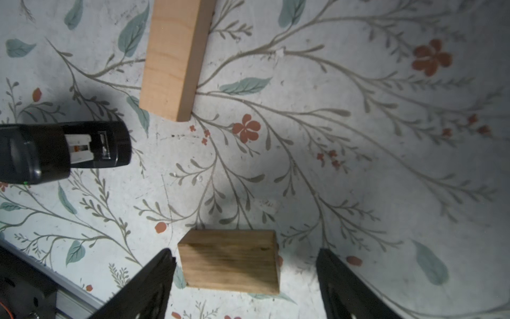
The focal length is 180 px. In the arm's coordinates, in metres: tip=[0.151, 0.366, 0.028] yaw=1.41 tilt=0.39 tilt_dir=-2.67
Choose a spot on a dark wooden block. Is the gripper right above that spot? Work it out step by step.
Dark wooden block: pixel (230, 260)
Where the gripper would land: (250, 252)
Gap right in the image ≈ -0.012 m
Gap up in the image ≈ -0.007 m
Image right, in the arm's axes = (cos(yaw), sin(yaw)) = (cos(1.41), sin(1.41)) = (0.160, 0.987)
Image up, in the arm's axes = (-sin(yaw), cos(yaw)) = (-0.987, 0.160)
Move = gap right · image right + gap up · image up = -0.012 · (0.160, 0.987) + (-0.007) · (-0.987, 0.160) = (0.005, -0.013) m
Target = tip + move = (0.151, 0.366) + (0.005, -0.013) = (0.156, 0.353) m
Length of the move = √(0.005² + (-0.013)²) = 0.014 m
Lined up (within 0.02 m)? 0.014 < 0.02, so yes
